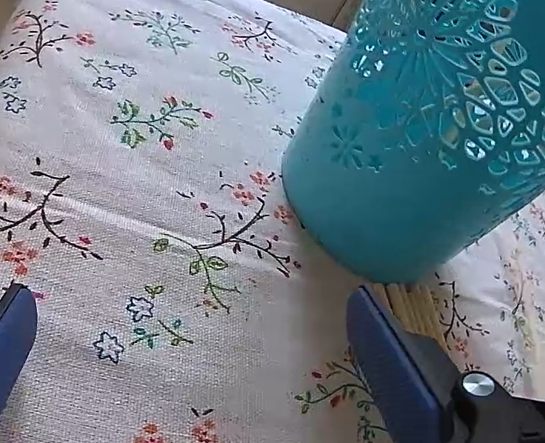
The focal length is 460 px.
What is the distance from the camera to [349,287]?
0.199m

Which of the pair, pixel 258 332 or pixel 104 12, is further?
pixel 104 12

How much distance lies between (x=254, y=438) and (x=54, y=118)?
0.472ft

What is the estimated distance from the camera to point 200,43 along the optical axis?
25.7 cm

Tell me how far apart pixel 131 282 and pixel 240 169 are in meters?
0.083

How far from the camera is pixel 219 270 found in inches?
6.60

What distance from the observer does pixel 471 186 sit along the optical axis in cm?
15.6

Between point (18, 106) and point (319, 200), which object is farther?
point (319, 200)

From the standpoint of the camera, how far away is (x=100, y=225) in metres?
0.152

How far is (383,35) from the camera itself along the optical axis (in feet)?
0.511

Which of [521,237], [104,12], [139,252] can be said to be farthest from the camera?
[521,237]

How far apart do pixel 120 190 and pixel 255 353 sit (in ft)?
0.260

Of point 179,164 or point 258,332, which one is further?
point 179,164

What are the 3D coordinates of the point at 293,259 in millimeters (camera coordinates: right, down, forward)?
(9, 16, 192)

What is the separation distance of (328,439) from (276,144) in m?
0.146

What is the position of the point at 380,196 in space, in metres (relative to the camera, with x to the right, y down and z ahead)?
(0.043, -0.009, 0.177)

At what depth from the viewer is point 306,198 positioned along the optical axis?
204mm

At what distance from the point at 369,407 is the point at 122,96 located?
0.562 feet

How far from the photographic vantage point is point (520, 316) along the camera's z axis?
253mm

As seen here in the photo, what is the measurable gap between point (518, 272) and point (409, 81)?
0.201 metres

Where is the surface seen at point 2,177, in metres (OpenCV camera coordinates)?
(-0.095, -0.014, 0.140)

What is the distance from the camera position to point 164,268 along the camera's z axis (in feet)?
0.513

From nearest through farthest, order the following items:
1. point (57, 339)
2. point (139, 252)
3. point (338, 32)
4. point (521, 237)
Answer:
point (57, 339) → point (139, 252) → point (521, 237) → point (338, 32)
